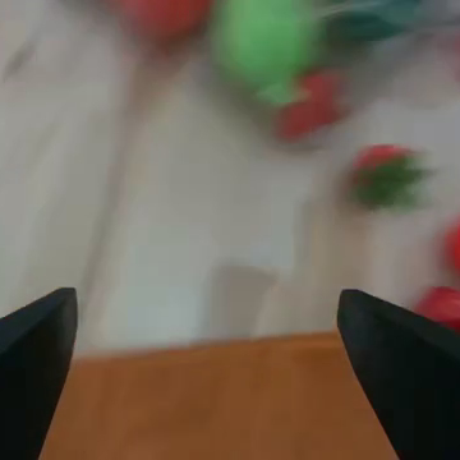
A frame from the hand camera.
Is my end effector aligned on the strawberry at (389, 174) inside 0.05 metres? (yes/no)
no
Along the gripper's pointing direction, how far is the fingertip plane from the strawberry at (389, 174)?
11.9 centimetres
